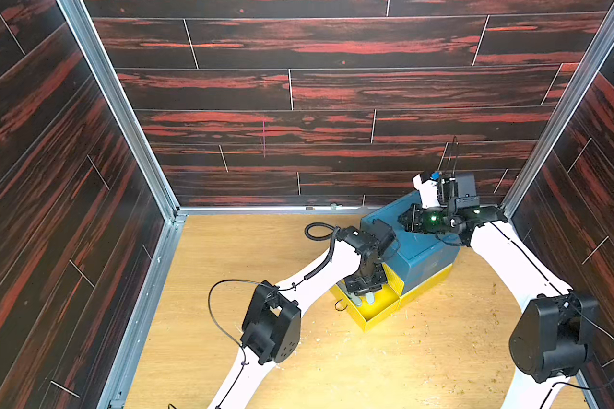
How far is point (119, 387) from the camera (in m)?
0.880
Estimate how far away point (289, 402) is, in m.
0.848
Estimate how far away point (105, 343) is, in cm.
90.5
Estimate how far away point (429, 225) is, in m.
0.789
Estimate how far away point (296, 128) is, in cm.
100.0
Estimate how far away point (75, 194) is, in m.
0.793
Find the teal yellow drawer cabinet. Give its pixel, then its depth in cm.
(418, 258), 82.5 cm
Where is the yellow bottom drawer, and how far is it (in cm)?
(386, 300), 99.4 cm
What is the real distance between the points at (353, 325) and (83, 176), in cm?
75.6
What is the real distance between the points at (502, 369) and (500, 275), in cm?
41.9
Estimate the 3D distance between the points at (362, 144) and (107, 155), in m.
0.693
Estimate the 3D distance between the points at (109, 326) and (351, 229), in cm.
69.3
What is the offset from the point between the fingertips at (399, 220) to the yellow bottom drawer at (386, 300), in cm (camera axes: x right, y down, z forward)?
-1.9, 22.1, 8.3
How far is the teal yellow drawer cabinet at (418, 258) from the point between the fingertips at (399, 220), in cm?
13.0
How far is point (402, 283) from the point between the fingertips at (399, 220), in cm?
16.2
